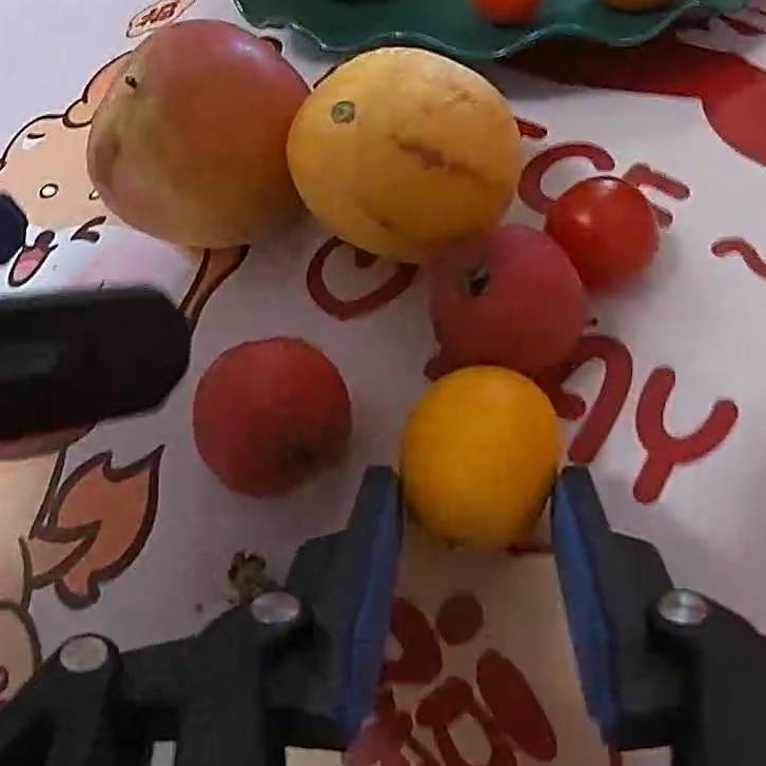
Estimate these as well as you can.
**What would you say the width of the small orange located at x=478, y=455 is?**
About 2.9 cm

**Quick one: depth of the small orange located at x=478, y=455?**
About 10.9 cm

